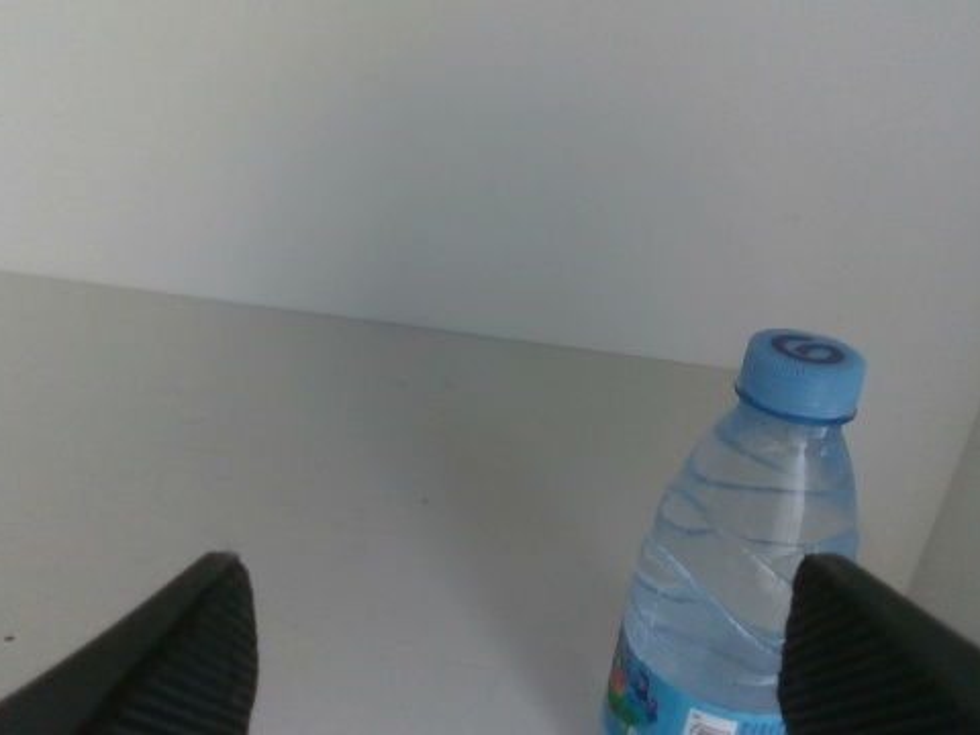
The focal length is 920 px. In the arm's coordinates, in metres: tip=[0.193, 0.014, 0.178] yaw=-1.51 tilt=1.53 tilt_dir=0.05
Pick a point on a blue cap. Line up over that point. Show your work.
Blue cap: pixel (801, 368)
Going straight down, the gripper lands: below the image
Error right in the image ≈ 0.076 m
Error up in the image ≈ 0.120 m
Image right, in the arm's axes = (cos(yaw), sin(yaw)) = (cos(-1.51), sin(-1.51)) = (0.061, -0.998)
Image up, in the arm's axes = (-sin(yaw), cos(yaw)) = (0.998, 0.061)
Move = error right * image right + error up * image up = 0.076 * (0.061, -0.998) + 0.120 * (0.998, 0.061) = (0.124, -0.069) m
Goal = tip + move = (0.193, 0.014) + (0.124, -0.069) = (0.317, -0.055) m
Distance to move = sqrt(0.124^2 + (-0.069)^2) = 0.142 m
Lined up before the move (within 0.02 m)? 0.142 >= 0.02, so no
